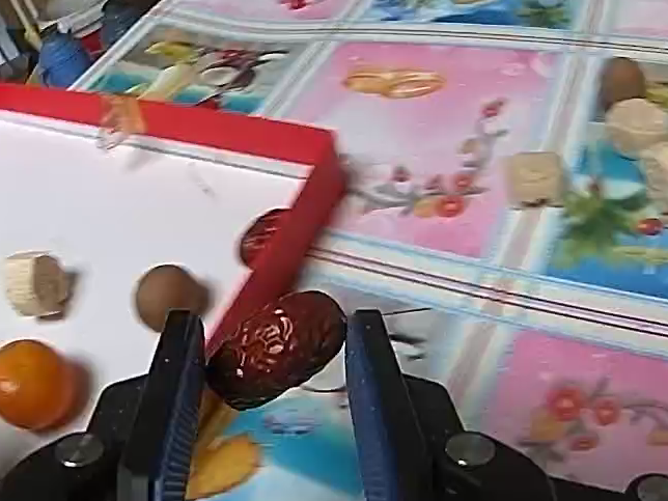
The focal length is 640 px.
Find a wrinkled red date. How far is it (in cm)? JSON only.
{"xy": [289, 338], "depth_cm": 11.5}
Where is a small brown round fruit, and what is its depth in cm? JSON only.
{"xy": [168, 286], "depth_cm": 22.2}
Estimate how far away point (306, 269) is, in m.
0.239
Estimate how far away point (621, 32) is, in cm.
27.7
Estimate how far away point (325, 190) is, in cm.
24.6
